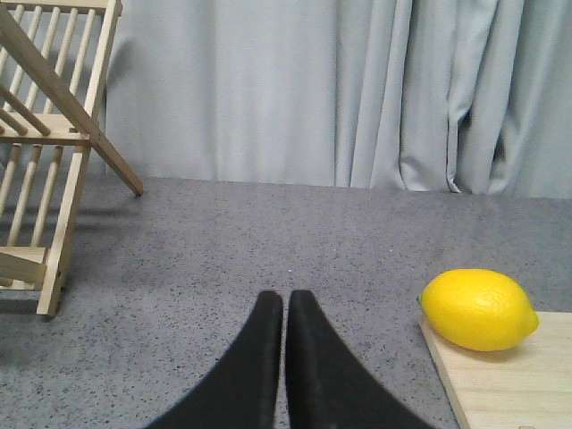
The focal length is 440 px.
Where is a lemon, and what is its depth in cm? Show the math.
Position in the image: (479, 308)
Edges: (436, 330), (521, 288)
Apparent size = √((521 - 436)² + (330 - 288)²) = 95 px
Real size ≈ 7.6 cm
Distance from the camera = focal length × real size / apparent size = 440 × 7.6 / 95 = 35.2 cm
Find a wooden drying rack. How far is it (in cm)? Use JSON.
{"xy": [30, 267], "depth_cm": 38.8}
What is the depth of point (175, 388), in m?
0.349
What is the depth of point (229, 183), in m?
0.716
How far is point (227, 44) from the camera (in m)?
0.648
